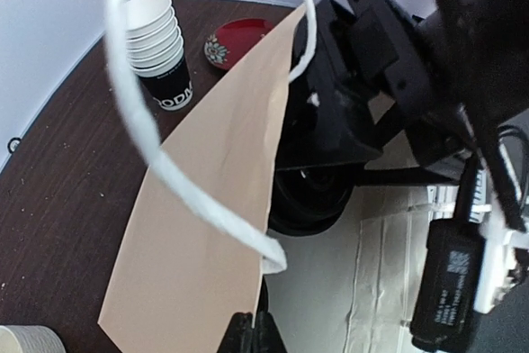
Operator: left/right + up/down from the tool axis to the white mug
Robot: To line the gripper up with the white mug, it should move 30.0 cm left and 23.1 cm down.
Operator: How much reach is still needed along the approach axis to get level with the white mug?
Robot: Projected onto the approach axis, the distance from the fingertips to the white mug comes to 7.7 cm.
